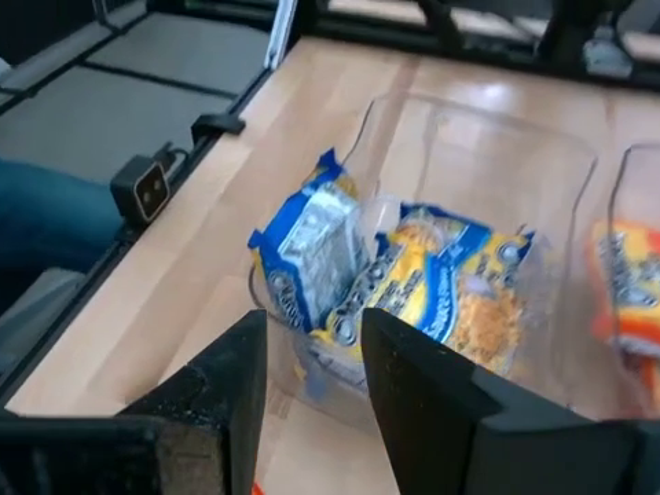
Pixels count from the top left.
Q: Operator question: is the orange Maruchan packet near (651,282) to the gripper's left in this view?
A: No.
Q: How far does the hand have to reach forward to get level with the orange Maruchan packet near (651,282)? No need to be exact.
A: About 17 centimeters.
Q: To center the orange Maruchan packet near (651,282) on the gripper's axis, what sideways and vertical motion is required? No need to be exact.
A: Right by 25 centimeters / down by 7 centimeters.
